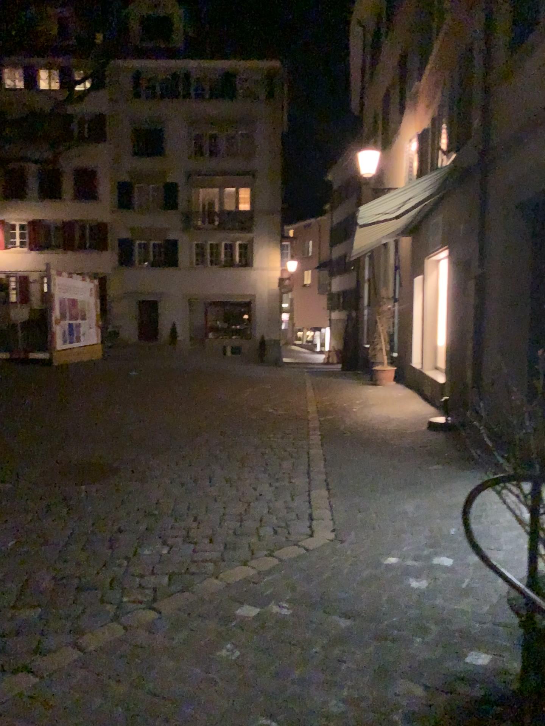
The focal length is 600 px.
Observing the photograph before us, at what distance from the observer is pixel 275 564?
339cm

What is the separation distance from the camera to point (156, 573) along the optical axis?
3.31 meters

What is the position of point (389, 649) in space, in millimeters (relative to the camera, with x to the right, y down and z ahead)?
(494, 1239, 2521)

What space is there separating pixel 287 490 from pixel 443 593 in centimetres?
189

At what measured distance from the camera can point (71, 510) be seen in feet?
14.0

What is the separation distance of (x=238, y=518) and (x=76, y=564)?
44.1 inches

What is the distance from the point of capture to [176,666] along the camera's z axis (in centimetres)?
244

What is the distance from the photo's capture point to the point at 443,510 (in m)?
4.13

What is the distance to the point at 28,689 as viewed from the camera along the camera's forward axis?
2.34 metres

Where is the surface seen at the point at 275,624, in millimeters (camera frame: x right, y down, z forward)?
(18, 1233, 2748)

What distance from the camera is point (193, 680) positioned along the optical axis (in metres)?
2.35

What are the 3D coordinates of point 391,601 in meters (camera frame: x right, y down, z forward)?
(0.58, 1.20, 2.91)

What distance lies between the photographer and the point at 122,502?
4.43 m

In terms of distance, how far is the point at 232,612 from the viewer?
2.86 m
